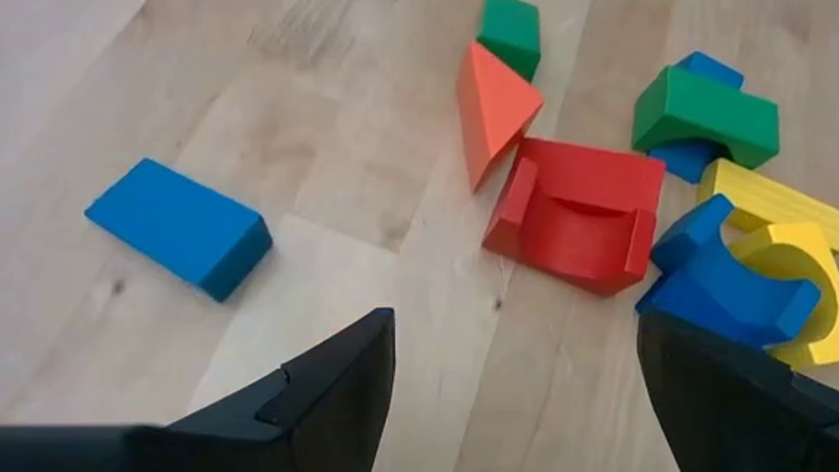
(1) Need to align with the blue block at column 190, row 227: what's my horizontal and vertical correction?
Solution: Left by 10.4 cm, up by 1.0 cm
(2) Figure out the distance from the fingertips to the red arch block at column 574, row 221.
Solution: 10.4 cm
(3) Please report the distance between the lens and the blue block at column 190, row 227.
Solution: 15.7 cm
